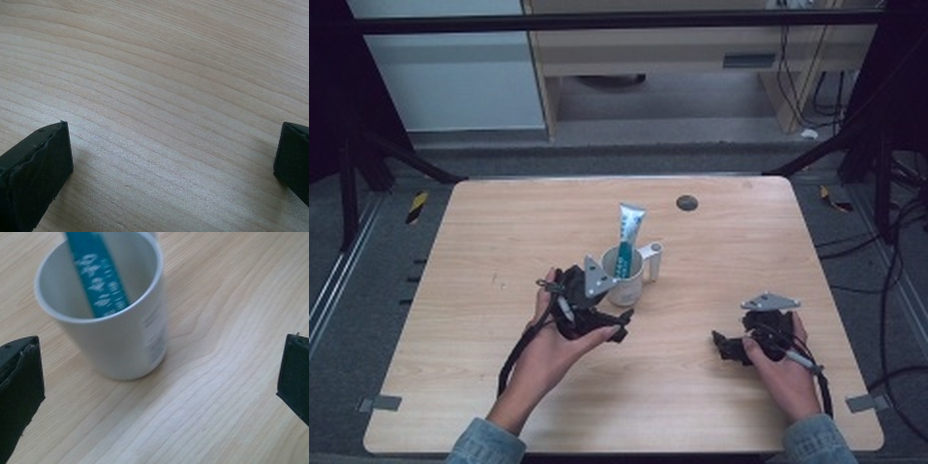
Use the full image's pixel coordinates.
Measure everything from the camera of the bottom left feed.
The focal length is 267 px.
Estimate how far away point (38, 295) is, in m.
0.15
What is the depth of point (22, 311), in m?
0.28
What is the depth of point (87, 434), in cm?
20.5
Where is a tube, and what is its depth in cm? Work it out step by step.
Pixel: (87, 252)
Edges: (70, 252), (102, 239)
Span in the image = √((102 − 70)² + (252 − 239)²) = 35 px
Actual span ≈ 1.9 cm
Depth = focal length × actual span ÷ span in the image = 267 × 1.9 ÷ 35 = 14.5 cm
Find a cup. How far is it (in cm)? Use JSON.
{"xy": [129, 342], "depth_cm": 16.3}
